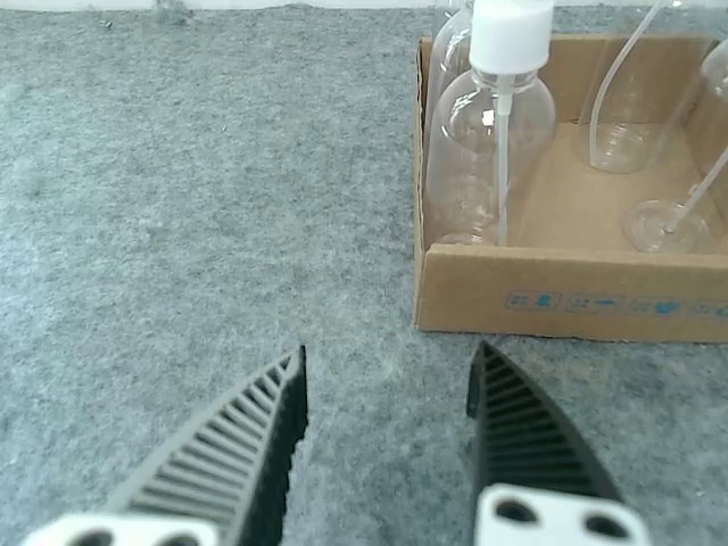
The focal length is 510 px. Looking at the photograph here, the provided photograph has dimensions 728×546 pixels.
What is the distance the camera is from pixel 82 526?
0.071 meters

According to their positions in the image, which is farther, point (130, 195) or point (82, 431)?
point (130, 195)

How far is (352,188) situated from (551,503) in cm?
23.5

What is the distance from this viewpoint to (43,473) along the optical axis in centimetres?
20.2

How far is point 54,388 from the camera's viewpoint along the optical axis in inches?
8.85

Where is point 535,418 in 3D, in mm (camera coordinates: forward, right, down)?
(99, 33, 27)

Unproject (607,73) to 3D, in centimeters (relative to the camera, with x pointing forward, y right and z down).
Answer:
(28.5, 13.6, -11.2)

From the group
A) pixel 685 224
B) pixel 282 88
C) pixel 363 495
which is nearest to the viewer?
pixel 363 495

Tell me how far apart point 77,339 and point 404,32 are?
12.48 inches

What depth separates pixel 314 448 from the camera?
20.0 cm

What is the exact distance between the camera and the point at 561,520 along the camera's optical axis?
0.071 m

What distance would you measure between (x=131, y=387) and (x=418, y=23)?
1.120ft

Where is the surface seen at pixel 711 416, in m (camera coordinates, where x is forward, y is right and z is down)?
(0.200, 0.136, 0.055)

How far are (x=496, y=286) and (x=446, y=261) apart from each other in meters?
0.024

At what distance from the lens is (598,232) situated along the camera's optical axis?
26.2cm

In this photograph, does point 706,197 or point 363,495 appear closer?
point 363,495

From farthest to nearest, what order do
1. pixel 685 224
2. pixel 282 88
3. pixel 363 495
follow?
pixel 282 88
pixel 685 224
pixel 363 495

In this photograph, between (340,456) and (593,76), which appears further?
(593,76)

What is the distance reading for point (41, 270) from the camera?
268mm

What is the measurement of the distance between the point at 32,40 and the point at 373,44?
29.0 cm

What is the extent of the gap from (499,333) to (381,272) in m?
0.065

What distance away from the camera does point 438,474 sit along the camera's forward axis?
19.1cm

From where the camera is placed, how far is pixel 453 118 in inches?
6.81
